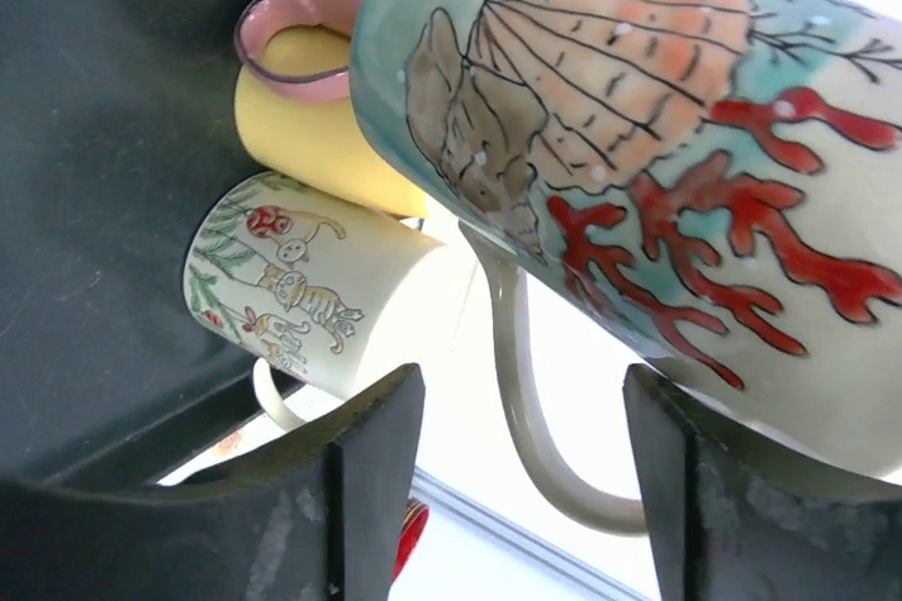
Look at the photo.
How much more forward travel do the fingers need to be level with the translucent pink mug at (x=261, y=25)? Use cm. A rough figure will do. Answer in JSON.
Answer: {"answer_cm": 17}
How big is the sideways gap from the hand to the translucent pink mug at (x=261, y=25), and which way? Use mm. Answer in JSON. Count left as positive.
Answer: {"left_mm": 117}
